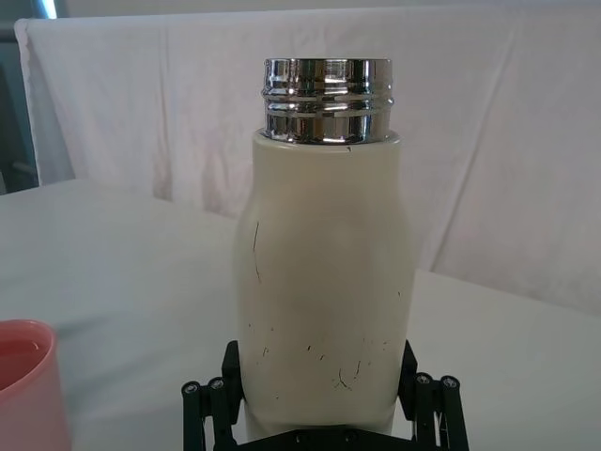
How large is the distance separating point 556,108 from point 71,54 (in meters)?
0.859

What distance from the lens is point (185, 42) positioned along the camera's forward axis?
615mm

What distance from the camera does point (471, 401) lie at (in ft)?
0.936

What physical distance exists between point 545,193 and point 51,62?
956 mm

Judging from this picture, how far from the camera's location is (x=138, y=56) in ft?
2.208

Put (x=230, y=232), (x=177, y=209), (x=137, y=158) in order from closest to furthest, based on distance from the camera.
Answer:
(x=230, y=232)
(x=177, y=209)
(x=137, y=158)

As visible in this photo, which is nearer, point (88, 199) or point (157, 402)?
point (157, 402)

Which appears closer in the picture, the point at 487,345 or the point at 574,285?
the point at 487,345

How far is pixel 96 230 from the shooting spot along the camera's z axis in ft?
1.782

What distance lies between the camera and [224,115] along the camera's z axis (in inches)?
24.39

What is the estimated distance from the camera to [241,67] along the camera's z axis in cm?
57.7

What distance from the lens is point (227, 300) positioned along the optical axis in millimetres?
398

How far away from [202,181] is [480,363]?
21.50 inches

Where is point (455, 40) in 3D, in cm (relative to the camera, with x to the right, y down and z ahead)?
(17.6, -22.0, 42.4)

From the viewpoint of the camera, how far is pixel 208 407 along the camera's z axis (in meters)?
0.148

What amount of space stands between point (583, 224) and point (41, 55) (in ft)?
3.410

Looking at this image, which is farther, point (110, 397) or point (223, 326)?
point (223, 326)

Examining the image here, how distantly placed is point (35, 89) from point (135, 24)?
13.83 inches

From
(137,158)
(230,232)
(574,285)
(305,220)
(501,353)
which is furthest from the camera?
(137,158)

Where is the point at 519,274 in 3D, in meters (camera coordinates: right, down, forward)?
(0.280, 0.056, 0.475)

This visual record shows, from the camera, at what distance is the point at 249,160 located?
62.5 cm

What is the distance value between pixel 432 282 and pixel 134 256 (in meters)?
0.379

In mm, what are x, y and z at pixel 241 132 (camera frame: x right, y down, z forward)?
(-103, -164, 615)
